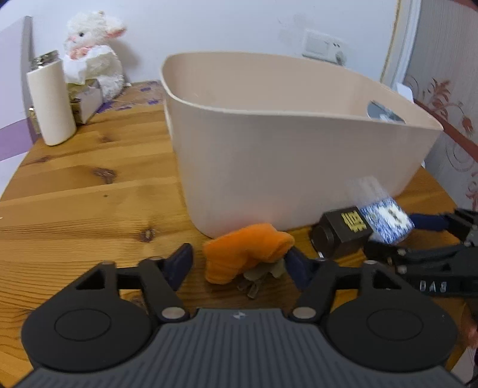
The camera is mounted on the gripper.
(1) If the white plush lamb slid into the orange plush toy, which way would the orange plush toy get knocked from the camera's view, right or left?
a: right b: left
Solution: a
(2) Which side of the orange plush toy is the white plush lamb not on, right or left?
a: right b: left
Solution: a
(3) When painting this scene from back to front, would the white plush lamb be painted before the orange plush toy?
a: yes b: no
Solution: a
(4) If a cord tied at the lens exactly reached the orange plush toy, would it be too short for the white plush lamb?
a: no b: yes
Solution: b
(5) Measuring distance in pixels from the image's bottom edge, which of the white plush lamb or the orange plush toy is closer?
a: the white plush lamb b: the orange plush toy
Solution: b
